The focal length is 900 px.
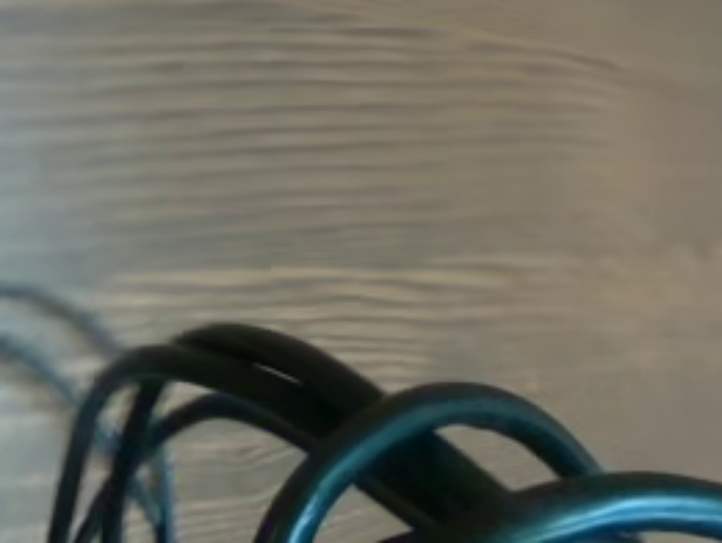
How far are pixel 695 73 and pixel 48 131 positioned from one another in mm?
489

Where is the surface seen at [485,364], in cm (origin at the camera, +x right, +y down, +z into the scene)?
(6.2, 4.8, 46.3)

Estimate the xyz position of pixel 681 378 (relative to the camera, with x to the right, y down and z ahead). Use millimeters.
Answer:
(201, 68, 584)

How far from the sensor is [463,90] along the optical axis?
19.32 inches

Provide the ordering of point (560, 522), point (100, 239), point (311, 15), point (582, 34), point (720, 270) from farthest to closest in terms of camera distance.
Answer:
point (720, 270) > point (582, 34) > point (311, 15) > point (100, 239) > point (560, 522)

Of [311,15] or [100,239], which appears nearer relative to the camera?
[100,239]

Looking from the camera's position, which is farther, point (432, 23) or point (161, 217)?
point (432, 23)

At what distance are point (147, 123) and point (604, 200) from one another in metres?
0.307

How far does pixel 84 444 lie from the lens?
0.999 feet

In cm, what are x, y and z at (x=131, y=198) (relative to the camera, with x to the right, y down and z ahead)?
(-8.9, -2.8, 34.5)

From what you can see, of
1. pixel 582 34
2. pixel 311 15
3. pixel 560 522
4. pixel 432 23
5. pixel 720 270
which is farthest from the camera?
pixel 720 270

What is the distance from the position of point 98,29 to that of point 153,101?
0.111 ft

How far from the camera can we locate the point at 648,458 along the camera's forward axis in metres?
0.546

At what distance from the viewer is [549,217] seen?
520 millimetres

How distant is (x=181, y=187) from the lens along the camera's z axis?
362mm

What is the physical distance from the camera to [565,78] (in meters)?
0.555

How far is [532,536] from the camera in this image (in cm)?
8.1

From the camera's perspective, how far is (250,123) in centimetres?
39.1

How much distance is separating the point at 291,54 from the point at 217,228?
0.096 metres

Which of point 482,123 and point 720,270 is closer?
point 482,123

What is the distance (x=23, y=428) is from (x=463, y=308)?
0.234 meters

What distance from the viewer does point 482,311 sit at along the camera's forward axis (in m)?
0.468

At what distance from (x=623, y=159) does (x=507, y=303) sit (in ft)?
0.512
